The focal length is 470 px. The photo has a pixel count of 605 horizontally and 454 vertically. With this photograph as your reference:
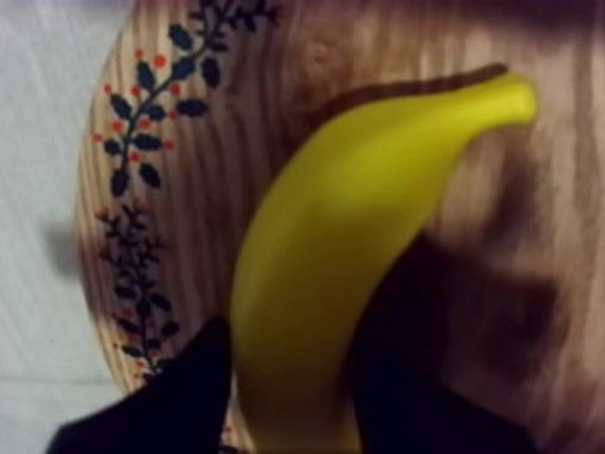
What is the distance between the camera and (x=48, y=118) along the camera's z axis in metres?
0.130

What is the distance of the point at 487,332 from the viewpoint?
0.132m

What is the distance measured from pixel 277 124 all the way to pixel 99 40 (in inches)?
2.34

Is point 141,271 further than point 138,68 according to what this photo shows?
Yes

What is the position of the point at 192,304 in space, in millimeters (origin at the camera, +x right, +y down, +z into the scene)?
(-33, 24, 138)

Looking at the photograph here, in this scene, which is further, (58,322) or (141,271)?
(58,322)

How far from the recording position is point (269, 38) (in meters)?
0.103

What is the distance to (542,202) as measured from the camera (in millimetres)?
112

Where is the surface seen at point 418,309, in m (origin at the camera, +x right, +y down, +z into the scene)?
(0.034, 0.024, 0.132)

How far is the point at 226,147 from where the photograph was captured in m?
0.117

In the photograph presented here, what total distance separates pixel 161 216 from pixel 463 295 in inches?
3.47

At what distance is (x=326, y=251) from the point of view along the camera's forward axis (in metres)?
0.097

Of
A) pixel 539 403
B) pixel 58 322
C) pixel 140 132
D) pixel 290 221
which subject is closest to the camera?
pixel 290 221

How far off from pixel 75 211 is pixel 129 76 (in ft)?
0.153

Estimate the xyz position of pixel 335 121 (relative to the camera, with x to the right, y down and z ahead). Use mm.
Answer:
(7, -23, 101)

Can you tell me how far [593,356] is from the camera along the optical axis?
12.9 centimetres

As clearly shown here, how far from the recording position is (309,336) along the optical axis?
103 mm

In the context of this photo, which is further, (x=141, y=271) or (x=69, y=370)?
(x=69, y=370)

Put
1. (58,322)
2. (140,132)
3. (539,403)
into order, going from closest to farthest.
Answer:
1. (140,132)
2. (539,403)
3. (58,322)

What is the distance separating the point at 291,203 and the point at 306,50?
37 mm

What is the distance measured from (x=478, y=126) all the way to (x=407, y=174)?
0.020m

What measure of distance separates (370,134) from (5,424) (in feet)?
0.853

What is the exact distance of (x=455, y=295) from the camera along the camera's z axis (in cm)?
12.9
